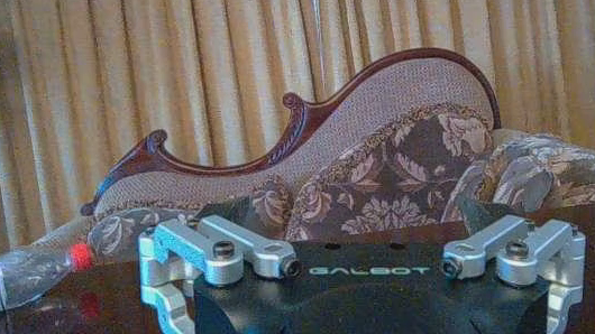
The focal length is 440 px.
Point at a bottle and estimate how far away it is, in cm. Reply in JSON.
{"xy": [15, 277], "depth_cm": 48.6}
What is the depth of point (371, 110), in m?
1.710
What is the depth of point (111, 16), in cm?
225.5
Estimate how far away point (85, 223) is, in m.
1.670
